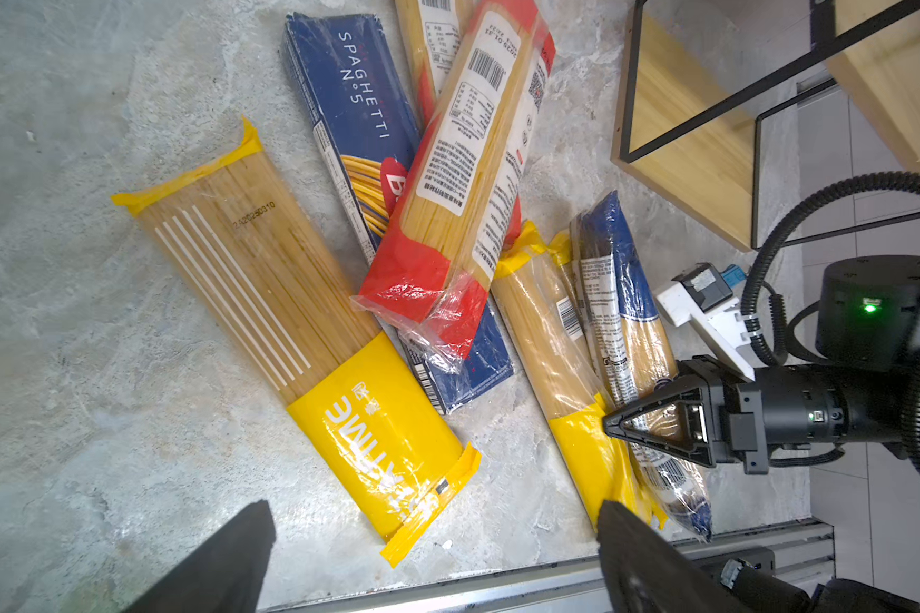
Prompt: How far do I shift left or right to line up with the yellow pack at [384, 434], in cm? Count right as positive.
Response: -3.6

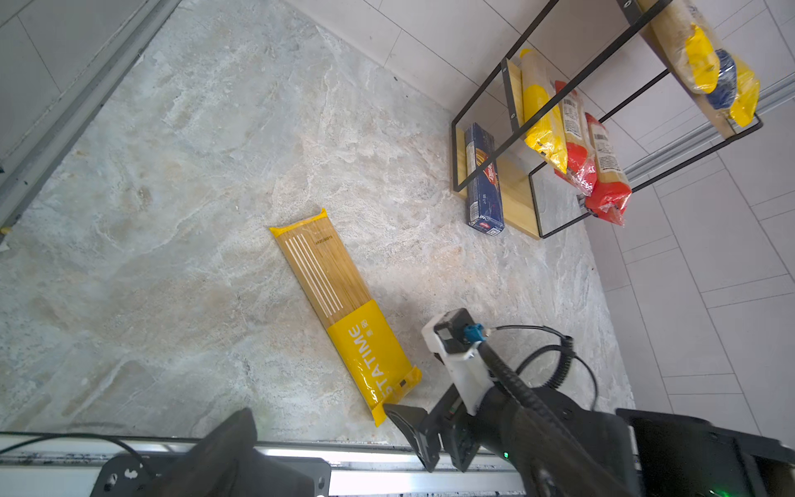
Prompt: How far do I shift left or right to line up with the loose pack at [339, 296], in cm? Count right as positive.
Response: -6.2

